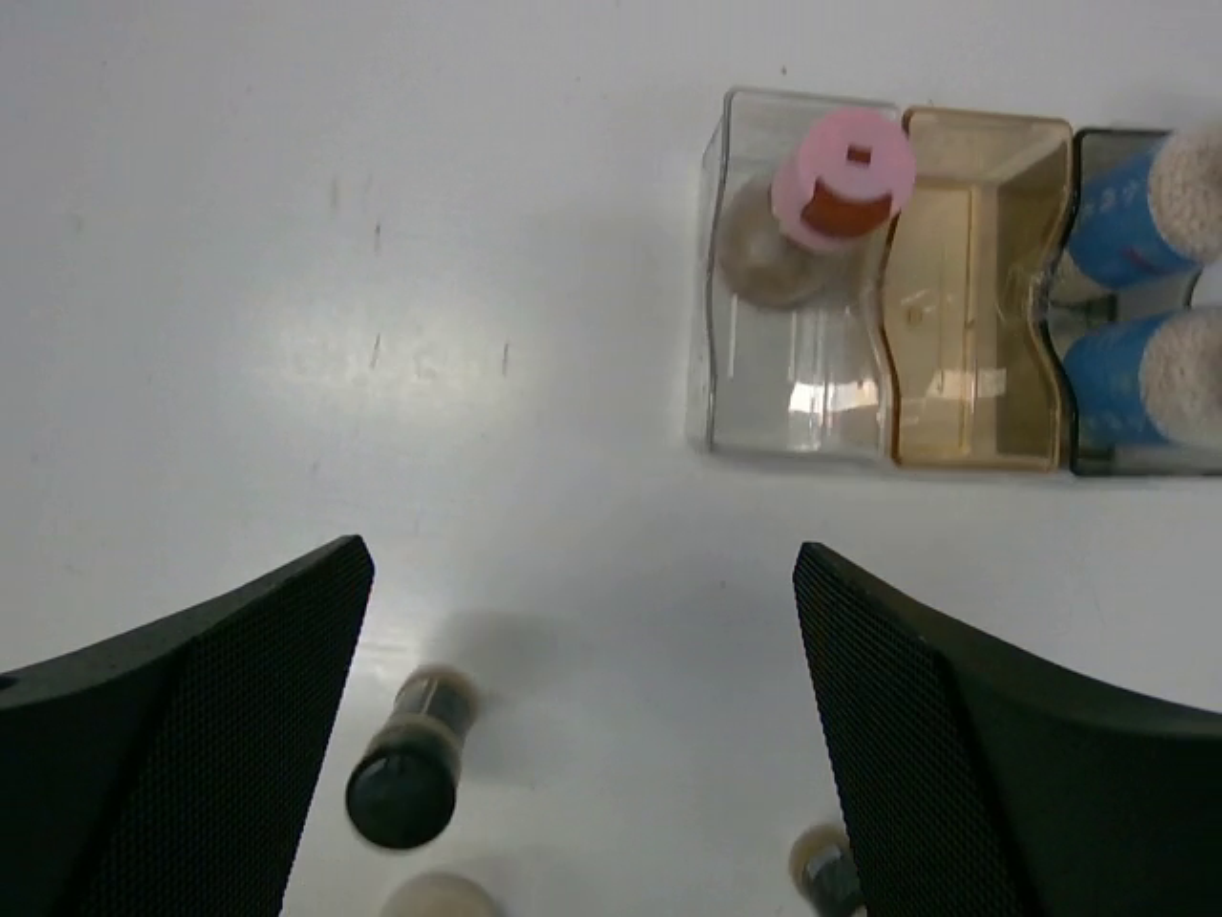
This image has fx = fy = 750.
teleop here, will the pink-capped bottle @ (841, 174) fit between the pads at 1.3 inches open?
No
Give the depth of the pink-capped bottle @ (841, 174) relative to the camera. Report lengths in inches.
Somewhere near 10.9 inches.
